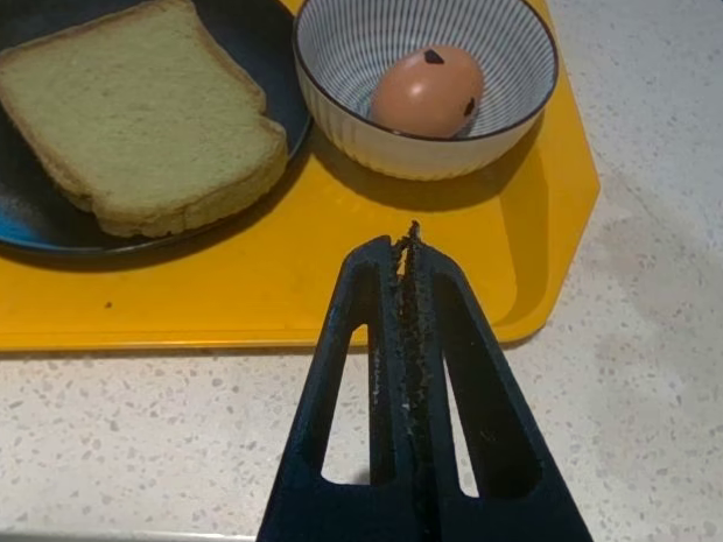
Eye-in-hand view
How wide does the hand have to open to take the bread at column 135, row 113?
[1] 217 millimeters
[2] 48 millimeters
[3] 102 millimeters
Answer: 3
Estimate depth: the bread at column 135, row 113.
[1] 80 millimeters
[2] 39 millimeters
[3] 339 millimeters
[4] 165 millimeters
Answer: 3
